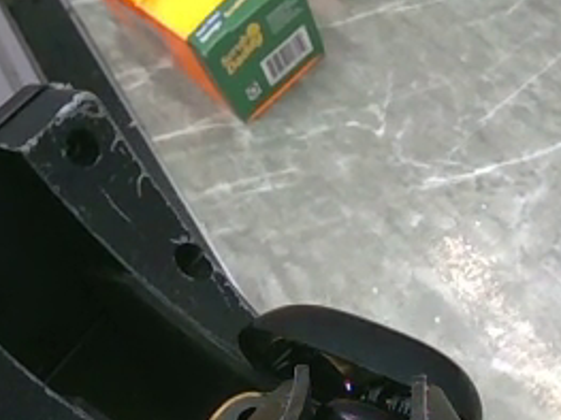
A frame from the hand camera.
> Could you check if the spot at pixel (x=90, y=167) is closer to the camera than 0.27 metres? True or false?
True
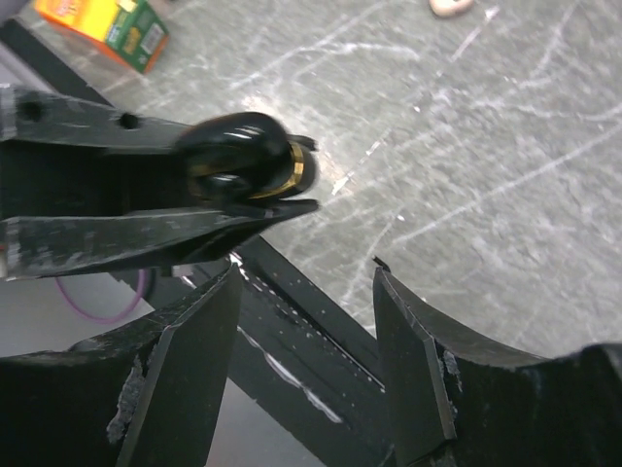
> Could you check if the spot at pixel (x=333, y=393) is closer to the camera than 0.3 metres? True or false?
False
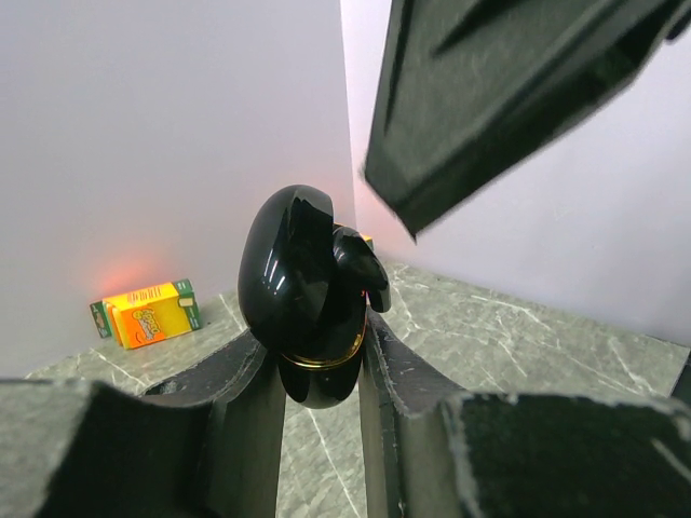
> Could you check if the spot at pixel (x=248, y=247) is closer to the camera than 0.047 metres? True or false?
False
